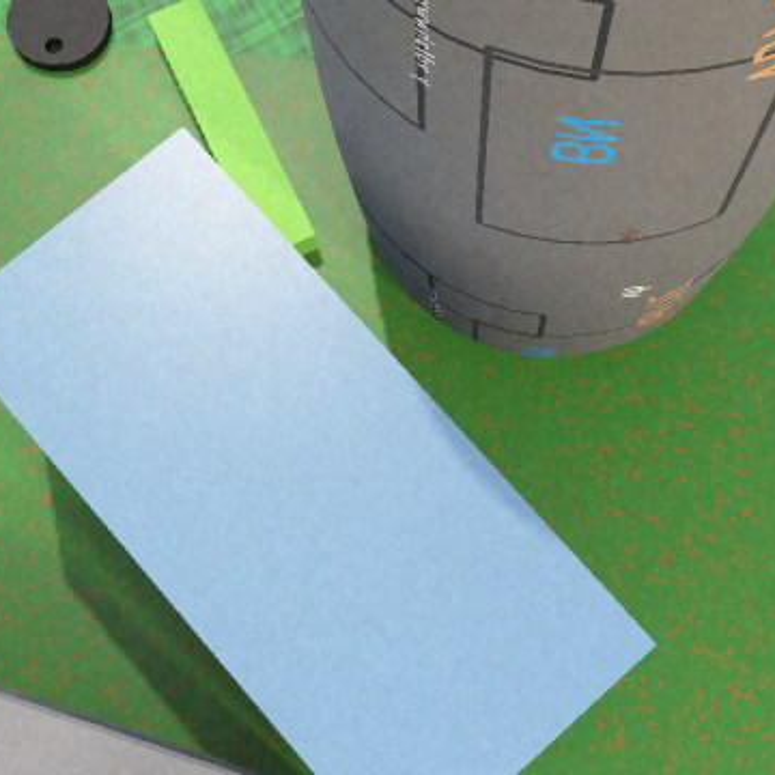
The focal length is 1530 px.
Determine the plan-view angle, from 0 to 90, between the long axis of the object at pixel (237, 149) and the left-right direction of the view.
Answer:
65°
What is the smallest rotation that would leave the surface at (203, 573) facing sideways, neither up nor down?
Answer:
90°
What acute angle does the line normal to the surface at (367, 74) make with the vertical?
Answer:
89°
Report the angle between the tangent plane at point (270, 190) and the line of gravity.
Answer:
90°
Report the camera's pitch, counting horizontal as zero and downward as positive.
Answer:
75°
